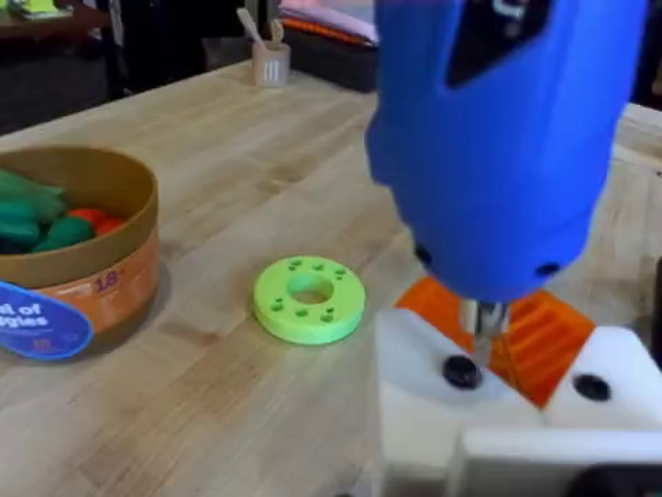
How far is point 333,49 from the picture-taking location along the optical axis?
2.774 feet

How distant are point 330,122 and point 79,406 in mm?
526

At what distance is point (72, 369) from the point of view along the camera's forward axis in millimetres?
342

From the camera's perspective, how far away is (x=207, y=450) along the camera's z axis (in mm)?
302

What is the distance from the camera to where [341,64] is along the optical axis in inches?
33.29

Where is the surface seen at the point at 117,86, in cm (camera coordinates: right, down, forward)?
(-114.0, -86.8, 274.6)

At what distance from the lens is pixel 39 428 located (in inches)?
12.00

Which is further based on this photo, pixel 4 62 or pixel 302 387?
pixel 4 62

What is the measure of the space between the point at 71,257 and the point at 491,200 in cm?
27.4

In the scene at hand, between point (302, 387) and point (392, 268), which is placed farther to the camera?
point (392, 268)

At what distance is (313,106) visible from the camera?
777mm

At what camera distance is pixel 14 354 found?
34.8cm

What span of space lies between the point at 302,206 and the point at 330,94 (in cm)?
35.4

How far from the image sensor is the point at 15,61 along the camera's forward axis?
10.350 ft

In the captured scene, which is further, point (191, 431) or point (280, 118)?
point (280, 118)

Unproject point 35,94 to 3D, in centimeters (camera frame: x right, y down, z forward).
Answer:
(-159.7, -83.1, 278.4)

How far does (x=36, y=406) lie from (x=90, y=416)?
3.4 cm
